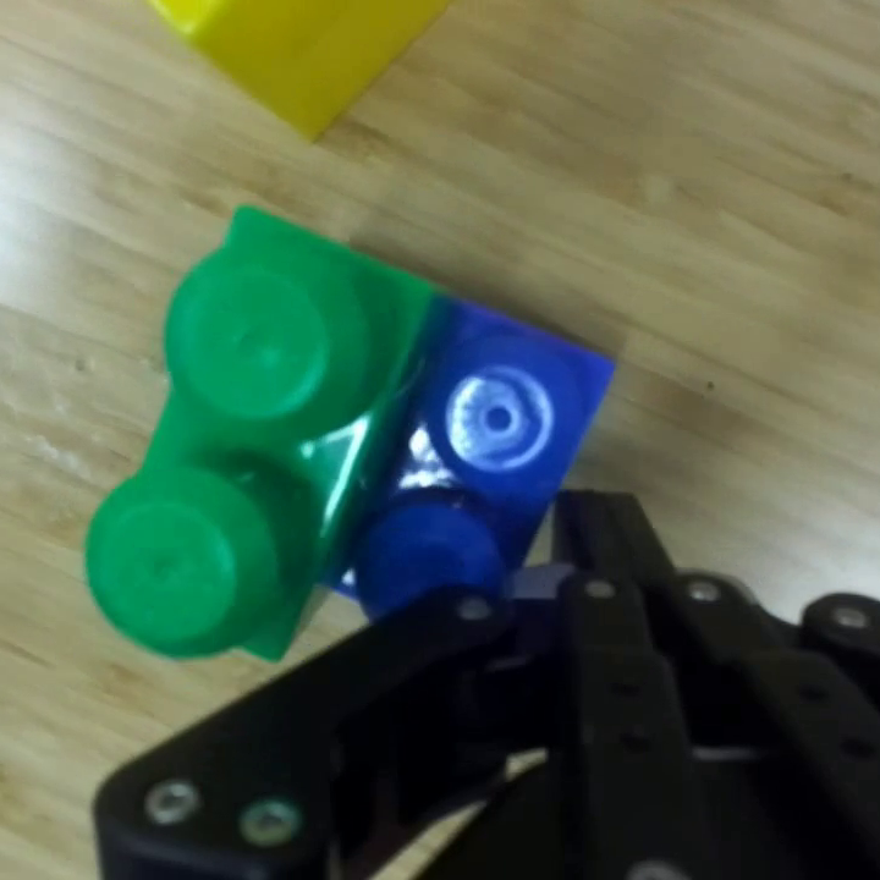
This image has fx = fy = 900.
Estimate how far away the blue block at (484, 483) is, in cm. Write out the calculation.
Real size ~ 2.7 cm
Edge pixels: (400, 453), (547, 506)
Apparent size = sqrt((547 - 400)**2 + (506 - 453)**2) = 156 px
Depth = focal length * real size / apparent size = 900 * 2.7 / 156 = 15.6 cm
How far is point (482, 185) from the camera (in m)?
0.20
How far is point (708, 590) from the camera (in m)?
0.13
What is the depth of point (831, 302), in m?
0.20
